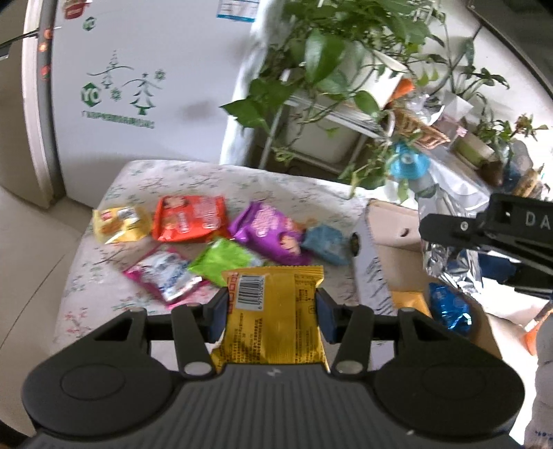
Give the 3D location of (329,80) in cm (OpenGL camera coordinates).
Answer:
(8.4, 22.7, -33.2)

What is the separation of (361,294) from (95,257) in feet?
1.128

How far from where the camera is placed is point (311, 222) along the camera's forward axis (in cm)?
39.2

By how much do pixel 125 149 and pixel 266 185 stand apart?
1.080 feet

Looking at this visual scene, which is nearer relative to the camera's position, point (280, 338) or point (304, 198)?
point (280, 338)

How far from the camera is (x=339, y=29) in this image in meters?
0.307

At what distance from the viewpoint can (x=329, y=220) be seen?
0.447 metres

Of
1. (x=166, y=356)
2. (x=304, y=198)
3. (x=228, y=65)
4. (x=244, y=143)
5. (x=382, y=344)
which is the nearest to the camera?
(x=166, y=356)

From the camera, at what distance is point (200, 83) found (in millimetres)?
375

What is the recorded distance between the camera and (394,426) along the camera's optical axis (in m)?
0.037

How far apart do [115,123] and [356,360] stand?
0.587 metres

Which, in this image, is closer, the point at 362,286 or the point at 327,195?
the point at 362,286

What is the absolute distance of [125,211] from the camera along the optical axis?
307mm

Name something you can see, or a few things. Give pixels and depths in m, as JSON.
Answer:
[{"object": "white freezer", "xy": [138, 86], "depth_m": 0.383}, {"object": "flowered table", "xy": [138, 180], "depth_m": 0.391}, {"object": "yellow snack packet", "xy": [273, 332], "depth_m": 0.118}, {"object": "metal stand", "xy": [335, 113], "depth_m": 0.442}]

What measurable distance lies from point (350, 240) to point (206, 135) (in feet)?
1.032

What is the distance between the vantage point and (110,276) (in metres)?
0.248

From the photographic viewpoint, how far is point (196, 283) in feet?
0.879

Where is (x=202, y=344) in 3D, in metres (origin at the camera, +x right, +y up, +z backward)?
(-0.022, -0.034, -0.071)
